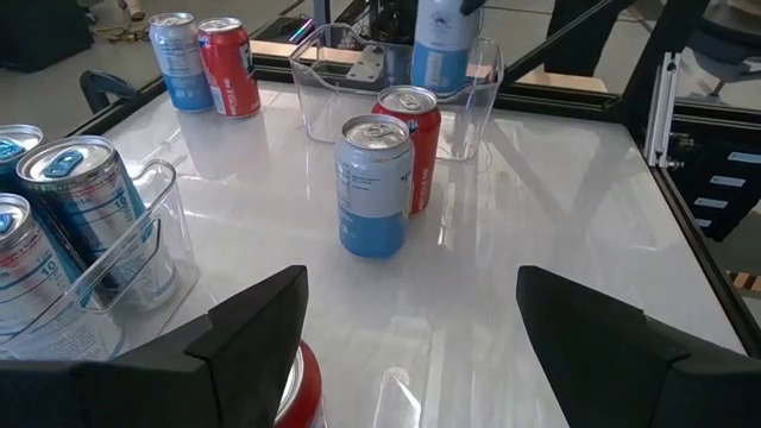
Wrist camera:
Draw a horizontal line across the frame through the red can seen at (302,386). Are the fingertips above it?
Yes.

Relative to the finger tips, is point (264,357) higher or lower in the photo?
Lower.

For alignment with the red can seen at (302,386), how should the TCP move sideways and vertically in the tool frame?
4.4 cm left / 6.6 cm down.

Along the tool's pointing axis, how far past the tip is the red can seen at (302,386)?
3.0 cm.

